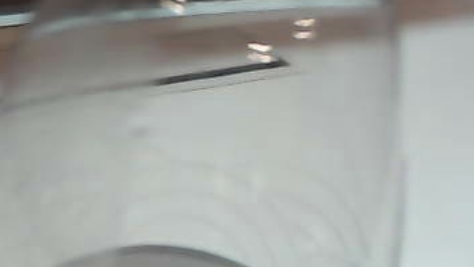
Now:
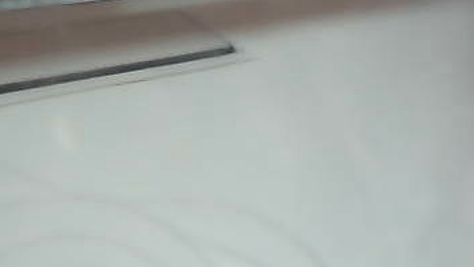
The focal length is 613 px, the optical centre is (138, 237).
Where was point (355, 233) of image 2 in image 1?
[394, 228]
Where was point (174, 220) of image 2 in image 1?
[229, 209]
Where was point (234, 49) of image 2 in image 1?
[287, 63]
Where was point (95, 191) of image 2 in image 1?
[160, 182]
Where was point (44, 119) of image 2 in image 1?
[113, 118]
